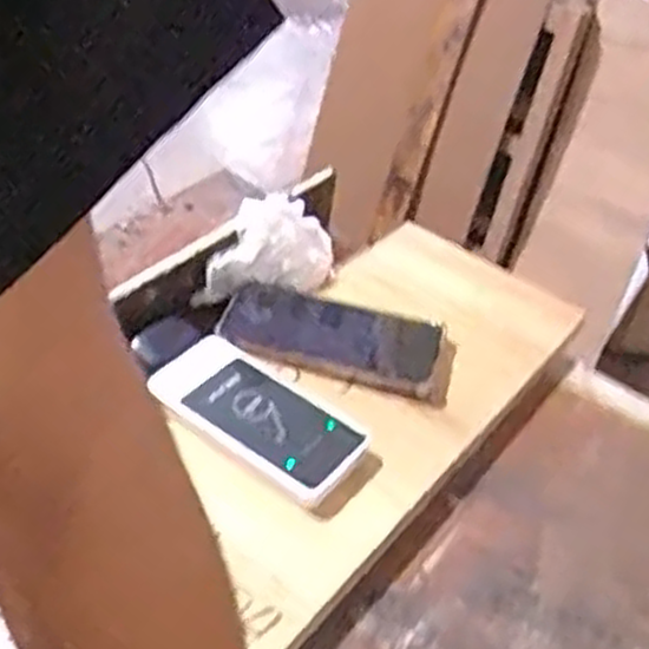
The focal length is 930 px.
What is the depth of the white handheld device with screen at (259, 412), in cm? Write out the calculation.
Opposite edges: (176, 357), (346, 477)
Physical span across the view ≈ 14.4 cm
Span in pixels = √((346 − 176)² + (477 − 357)²) = 208 px
Distance from the camera = focal length × physical span / span in pixels = 930 × 14.4 / 208 = 64.4 cm
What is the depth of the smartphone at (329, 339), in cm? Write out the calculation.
Opposite edges: (223, 311), (436, 362)
Physical span across the view ≈ 17.2 cm
Span in pixels = √((436 − 223)² + (362 − 311)²) = 219 px
Distance from the camera = focal length × physical span / span in pixels = 930 × 17.2 / 219 = 73.0 cm
